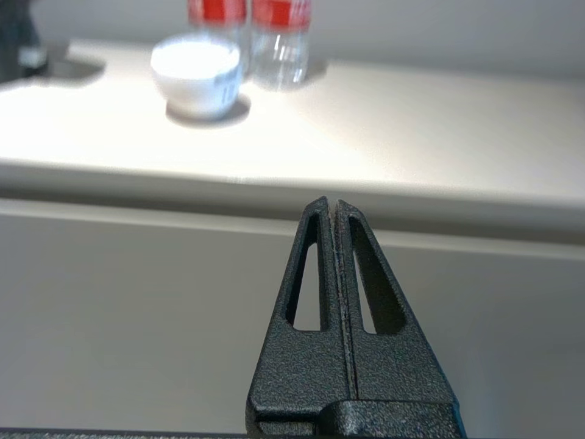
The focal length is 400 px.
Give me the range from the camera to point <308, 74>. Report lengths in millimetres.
approx. 474 mm
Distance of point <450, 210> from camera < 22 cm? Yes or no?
no
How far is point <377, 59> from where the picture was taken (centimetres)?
approx. 54.2 cm
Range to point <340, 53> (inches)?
approx. 21.3 in
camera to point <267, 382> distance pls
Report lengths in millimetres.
approx. 73 mm
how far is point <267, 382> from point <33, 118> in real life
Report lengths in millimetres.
approx. 391 mm
